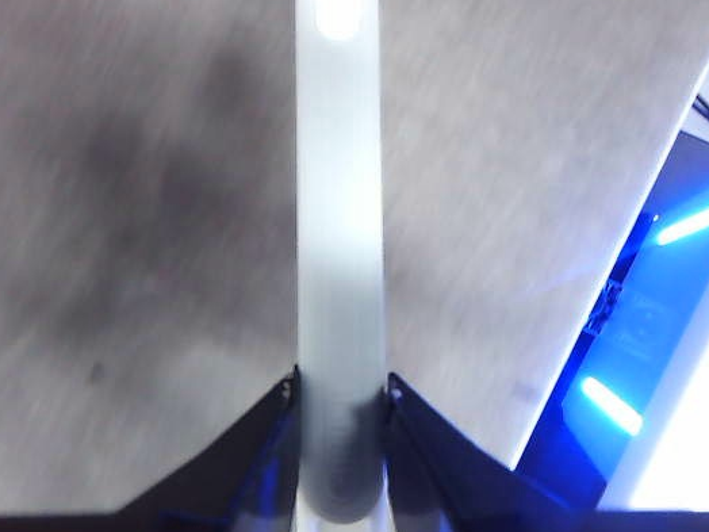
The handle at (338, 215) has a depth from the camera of 11.8 centimetres.
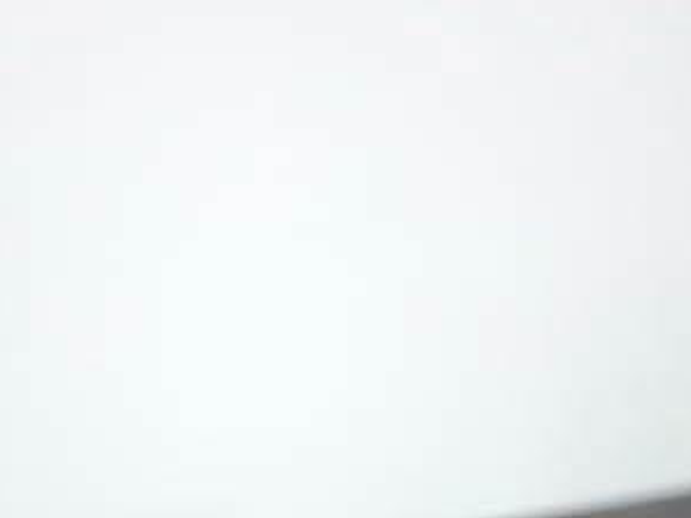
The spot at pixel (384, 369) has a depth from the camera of 78.6 centimetres.
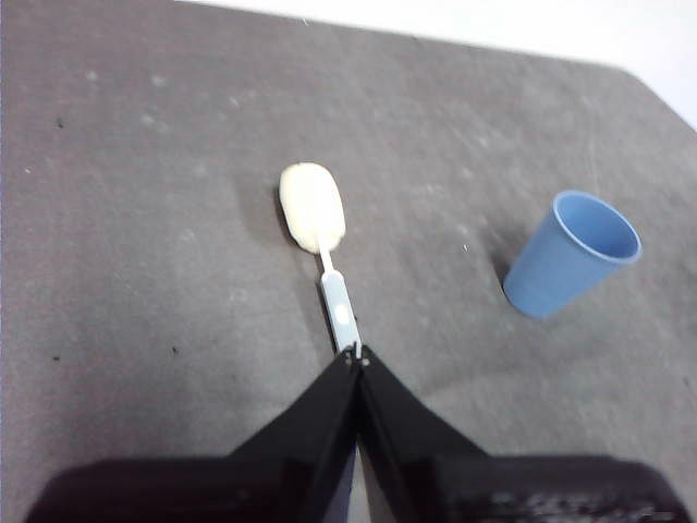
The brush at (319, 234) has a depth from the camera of 42.6 centimetres.
